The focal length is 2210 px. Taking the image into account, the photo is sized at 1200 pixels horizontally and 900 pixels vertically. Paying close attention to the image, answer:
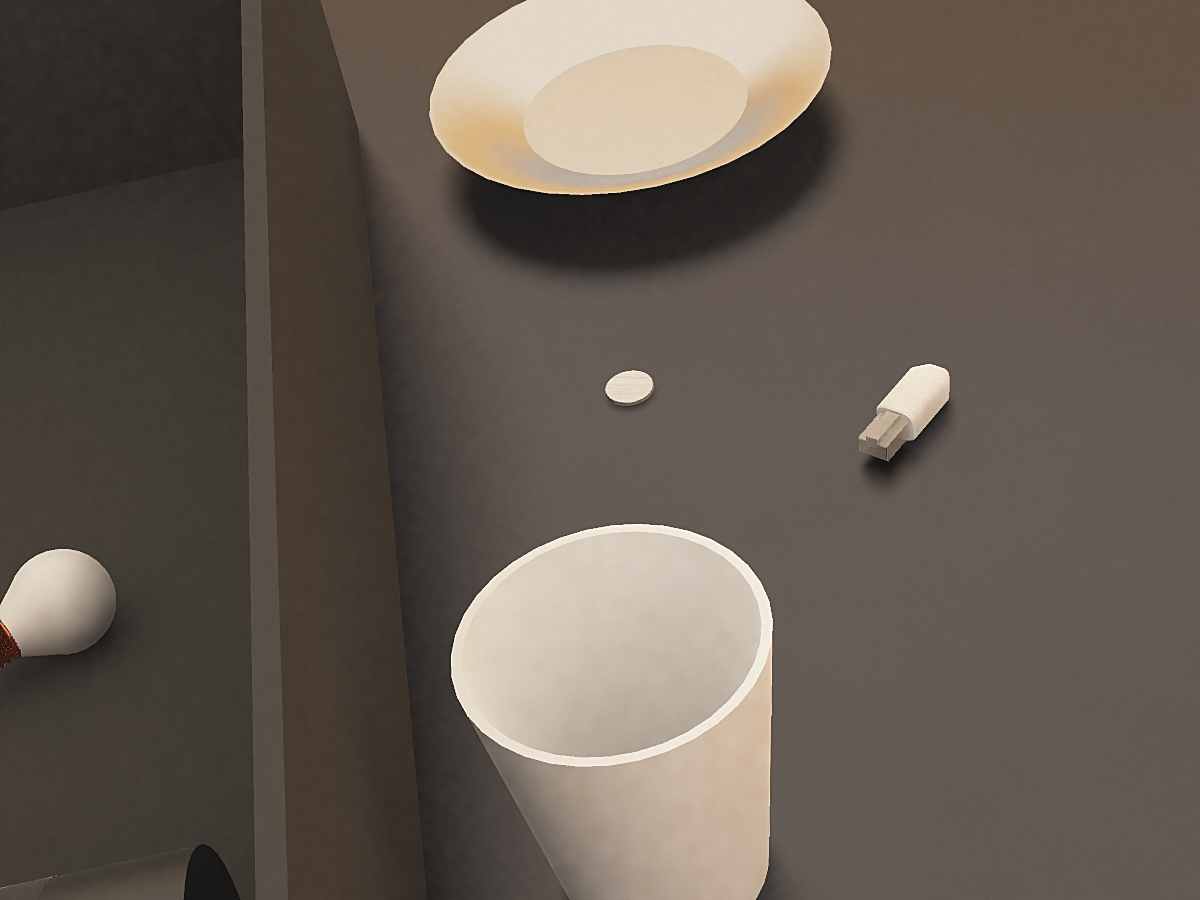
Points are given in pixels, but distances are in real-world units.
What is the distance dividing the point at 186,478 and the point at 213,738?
0.442 ft

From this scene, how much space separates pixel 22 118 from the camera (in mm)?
961

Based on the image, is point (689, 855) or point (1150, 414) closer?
point (689, 855)

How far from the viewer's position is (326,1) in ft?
3.562

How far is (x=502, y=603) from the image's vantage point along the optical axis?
62.2 cm

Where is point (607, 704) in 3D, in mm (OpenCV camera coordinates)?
(2, 76, 660)

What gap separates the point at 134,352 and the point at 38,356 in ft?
0.139

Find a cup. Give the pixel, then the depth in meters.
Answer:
(624, 684), 0.658 meters

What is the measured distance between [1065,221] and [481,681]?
0.358 metres

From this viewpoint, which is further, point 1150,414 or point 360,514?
point 1150,414

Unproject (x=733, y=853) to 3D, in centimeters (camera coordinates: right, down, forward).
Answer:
(3.7, 11.3, 61.6)

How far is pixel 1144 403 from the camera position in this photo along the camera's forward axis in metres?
0.773

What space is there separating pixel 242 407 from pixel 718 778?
33.5 cm

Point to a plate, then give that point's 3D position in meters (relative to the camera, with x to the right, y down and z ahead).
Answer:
[626, 89], at (0.012, -0.159, 0.973)

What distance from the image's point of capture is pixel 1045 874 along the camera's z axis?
635 millimetres

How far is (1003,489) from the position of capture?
0.754 metres

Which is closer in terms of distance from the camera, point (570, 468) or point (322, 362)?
point (322, 362)

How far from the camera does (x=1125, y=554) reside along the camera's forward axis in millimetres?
722

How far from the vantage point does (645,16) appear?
1002 mm
